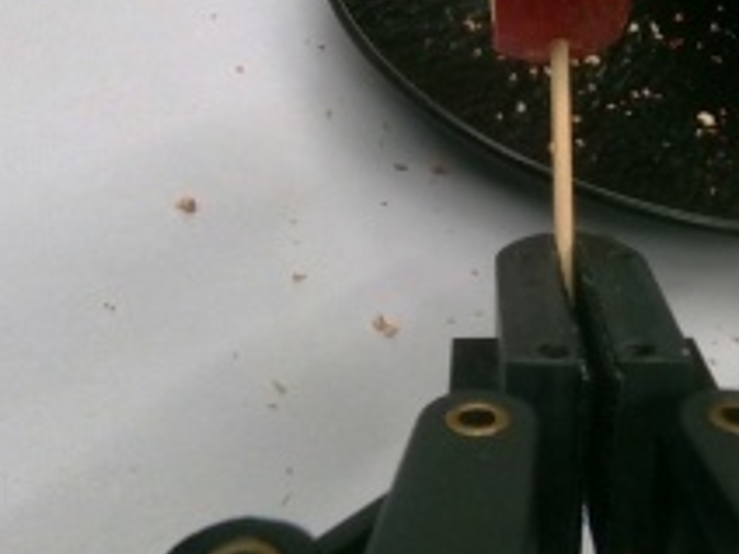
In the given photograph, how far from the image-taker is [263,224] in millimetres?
176

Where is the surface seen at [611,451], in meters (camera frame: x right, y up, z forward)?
(0.024, -0.018, 0.074)

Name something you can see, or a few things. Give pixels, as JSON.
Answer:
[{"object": "skewer", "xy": [559, 151]}]

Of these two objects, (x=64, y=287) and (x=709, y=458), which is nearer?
(x=709, y=458)

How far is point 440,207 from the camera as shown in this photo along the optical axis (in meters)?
0.180

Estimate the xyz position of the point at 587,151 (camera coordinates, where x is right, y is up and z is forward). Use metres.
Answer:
(0.050, 0.029, 0.168)

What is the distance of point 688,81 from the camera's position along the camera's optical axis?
19.4cm

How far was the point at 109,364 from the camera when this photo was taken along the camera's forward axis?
157 millimetres

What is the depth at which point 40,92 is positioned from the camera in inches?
7.86

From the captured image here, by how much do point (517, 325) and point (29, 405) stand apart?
0.351ft

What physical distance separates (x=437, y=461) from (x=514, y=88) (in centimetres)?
13.7

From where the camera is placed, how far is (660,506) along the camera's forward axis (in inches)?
2.85

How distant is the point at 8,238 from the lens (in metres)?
0.174

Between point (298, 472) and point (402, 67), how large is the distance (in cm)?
9.2

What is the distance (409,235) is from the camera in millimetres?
175

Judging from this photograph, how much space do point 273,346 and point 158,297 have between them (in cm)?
2.7

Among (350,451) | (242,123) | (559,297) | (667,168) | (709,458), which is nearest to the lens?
(709,458)

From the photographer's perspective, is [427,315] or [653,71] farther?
[653,71]
